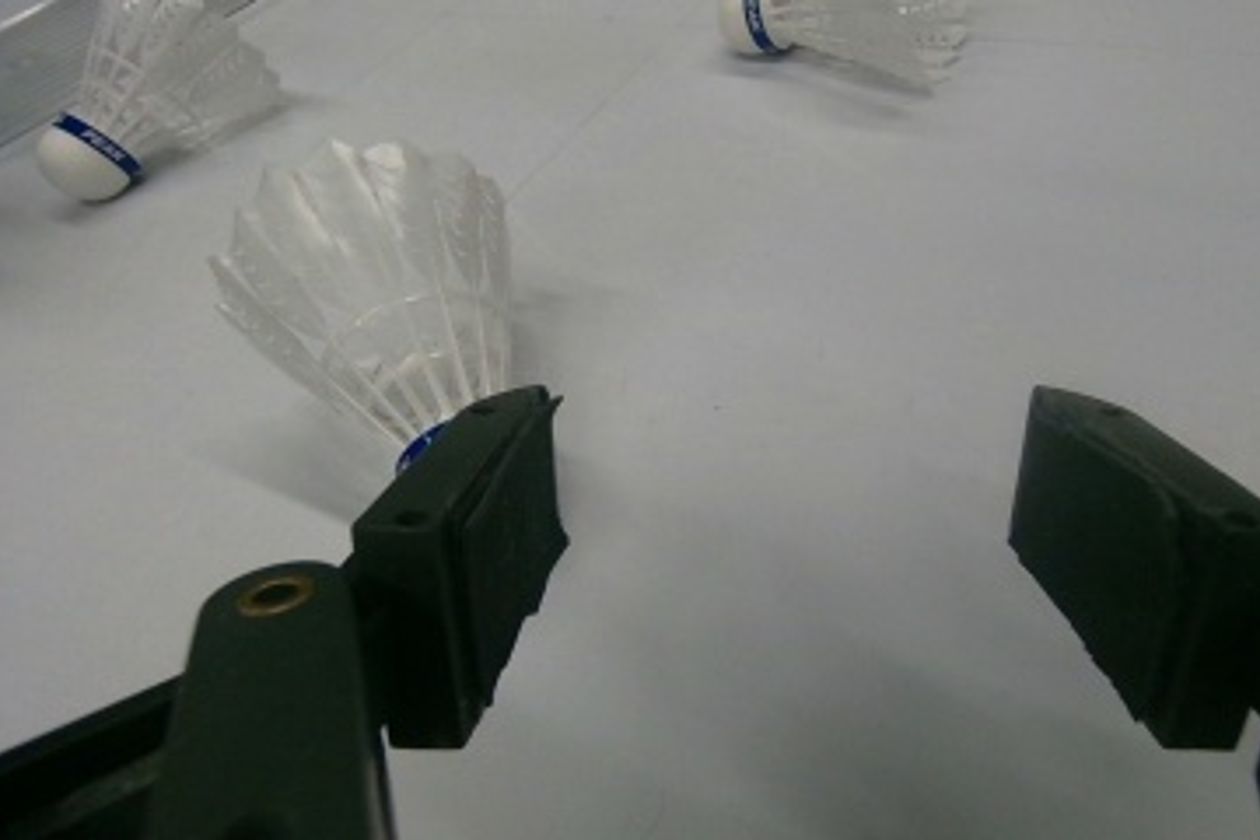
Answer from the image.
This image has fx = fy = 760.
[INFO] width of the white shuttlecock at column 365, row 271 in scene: 5.6 centimeters
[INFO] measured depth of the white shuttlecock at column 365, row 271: 14.3 centimeters
